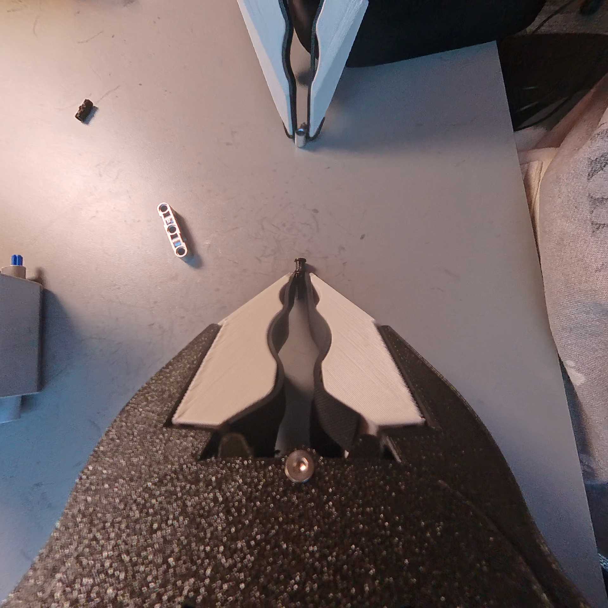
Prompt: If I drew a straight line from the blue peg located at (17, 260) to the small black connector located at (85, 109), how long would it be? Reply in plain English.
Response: Close to 11.7 cm.

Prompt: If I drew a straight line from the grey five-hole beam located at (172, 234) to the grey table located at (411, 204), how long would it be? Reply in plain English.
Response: Close to 15.1 cm.

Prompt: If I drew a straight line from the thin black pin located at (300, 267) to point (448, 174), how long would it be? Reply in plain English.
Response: Close to 11.6 cm.

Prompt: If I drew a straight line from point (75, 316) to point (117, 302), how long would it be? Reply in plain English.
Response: Close to 2.6 cm.

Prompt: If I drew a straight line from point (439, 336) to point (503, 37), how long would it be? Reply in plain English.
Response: Close to 22.8 cm.

